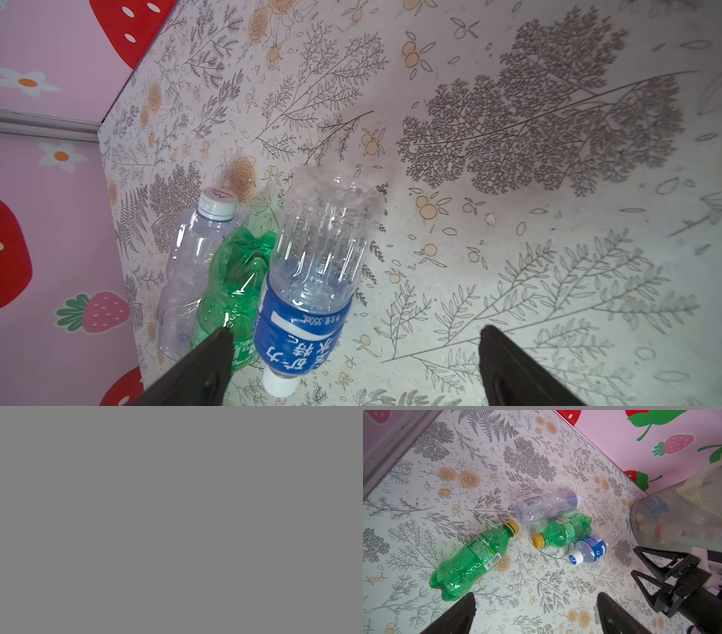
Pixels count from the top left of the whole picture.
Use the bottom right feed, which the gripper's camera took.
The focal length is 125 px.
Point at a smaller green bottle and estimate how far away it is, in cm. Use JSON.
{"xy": [565, 530], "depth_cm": 28.2}
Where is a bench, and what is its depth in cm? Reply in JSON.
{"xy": [421, 491], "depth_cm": 23.9}
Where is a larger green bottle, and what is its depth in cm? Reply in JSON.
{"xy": [472, 559], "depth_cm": 20.2}
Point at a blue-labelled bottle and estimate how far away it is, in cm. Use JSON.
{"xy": [591, 548], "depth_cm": 30.4}
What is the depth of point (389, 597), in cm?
19.9
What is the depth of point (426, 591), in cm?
21.8
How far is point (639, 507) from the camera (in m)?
0.47
